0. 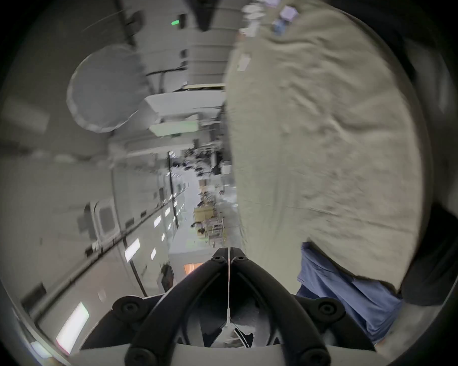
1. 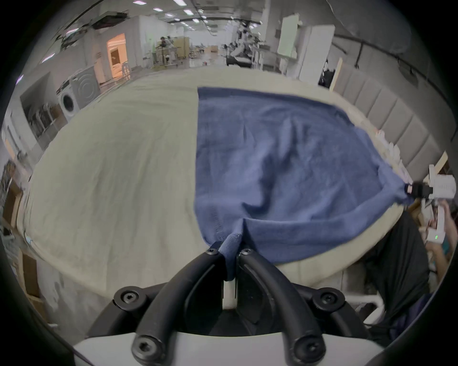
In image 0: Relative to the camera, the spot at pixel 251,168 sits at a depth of 25.3 inches.
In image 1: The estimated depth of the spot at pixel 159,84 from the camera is 18.5 inches.
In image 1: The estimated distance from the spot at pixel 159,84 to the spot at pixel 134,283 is 28.2 inches.
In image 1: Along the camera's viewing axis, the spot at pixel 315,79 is 76.6 inches out.
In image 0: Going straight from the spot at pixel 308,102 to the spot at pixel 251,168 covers 16.3 inches.
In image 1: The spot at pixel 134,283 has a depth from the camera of 4.1 inches.
